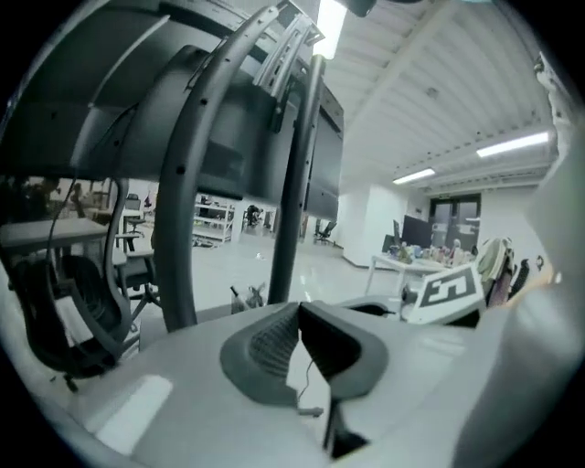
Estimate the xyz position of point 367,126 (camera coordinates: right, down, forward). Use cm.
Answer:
(124.3, -182.9, 185.1)

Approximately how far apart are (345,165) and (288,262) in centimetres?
403.8

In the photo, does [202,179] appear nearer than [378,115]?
Yes

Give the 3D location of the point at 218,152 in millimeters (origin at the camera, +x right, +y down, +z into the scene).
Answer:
(-142, -150, 215)

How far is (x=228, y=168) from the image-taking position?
0.234 m

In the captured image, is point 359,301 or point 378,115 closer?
point 359,301

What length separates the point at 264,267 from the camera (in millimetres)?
2502

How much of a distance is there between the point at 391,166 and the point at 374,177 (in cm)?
53.5

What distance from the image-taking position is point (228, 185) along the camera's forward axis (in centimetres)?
24.1

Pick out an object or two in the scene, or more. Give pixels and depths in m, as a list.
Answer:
- poles (296, 183): 0.273 m

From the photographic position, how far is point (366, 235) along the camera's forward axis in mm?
3373

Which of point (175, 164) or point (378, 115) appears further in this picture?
point (378, 115)

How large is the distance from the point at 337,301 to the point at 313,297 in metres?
0.351

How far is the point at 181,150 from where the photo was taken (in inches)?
4.60

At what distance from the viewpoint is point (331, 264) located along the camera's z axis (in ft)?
11.060

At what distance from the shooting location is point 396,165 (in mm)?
2792

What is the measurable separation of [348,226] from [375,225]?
36.04 inches

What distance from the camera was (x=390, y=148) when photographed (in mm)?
2228
